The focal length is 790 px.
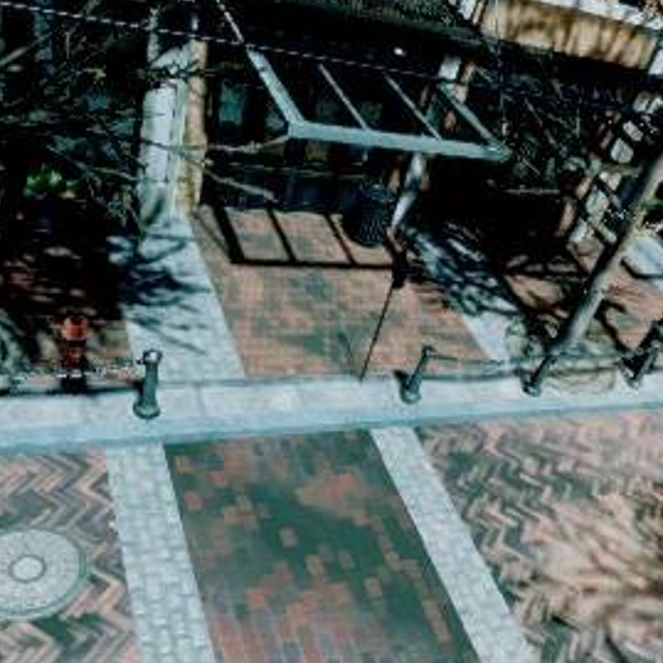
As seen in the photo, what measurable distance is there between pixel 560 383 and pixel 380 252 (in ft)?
12.4

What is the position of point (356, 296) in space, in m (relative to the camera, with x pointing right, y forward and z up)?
(0.43, 12.07, 0.48)

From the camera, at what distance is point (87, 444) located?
8.63 meters

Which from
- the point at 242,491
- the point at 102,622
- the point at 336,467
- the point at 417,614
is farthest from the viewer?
the point at 336,467

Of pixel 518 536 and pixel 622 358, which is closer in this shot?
pixel 518 536

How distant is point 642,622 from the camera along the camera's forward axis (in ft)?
27.3

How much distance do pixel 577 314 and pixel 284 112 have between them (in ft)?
16.8

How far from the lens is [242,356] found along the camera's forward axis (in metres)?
10.3

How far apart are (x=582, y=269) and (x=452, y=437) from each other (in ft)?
20.1

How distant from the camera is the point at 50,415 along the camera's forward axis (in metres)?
8.77

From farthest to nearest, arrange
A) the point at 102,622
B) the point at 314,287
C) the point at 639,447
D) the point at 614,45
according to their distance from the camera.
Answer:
1. the point at 614,45
2. the point at 314,287
3. the point at 639,447
4. the point at 102,622

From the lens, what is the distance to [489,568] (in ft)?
27.9

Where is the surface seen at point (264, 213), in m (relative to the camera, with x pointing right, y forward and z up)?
(-1.02, 13.42, 1.89)

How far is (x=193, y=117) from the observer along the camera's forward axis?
39.2 ft

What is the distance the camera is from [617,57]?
13.4 metres

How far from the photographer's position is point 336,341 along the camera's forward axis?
11049 millimetres

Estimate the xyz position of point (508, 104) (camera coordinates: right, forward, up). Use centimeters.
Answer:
(272, 1191, 336)

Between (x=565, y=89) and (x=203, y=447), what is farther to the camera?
(x=565, y=89)

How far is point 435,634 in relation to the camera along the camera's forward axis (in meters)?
7.66

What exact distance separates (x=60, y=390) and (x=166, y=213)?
4.01m

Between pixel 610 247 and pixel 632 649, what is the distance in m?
5.37

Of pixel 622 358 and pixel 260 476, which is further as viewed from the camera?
pixel 622 358

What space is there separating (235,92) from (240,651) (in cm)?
820
